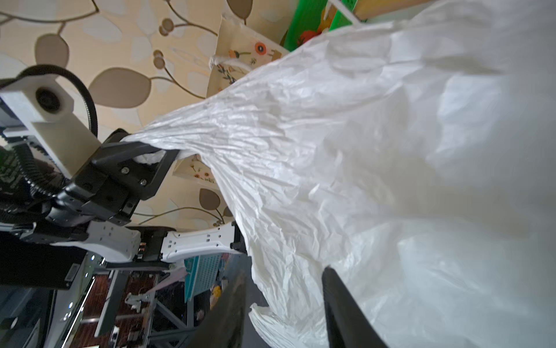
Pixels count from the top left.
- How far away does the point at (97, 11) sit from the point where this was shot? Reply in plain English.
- 451 mm, roughly.
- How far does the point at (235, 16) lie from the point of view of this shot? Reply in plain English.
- Somewhere near 558 mm.
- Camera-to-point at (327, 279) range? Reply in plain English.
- Looks like 82 mm.
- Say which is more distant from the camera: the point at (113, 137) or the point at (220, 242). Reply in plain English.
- The more distant is the point at (220, 242).
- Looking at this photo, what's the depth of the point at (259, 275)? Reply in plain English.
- Maybe 189 mm.
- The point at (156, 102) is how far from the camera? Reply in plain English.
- Looks like 557 mm.
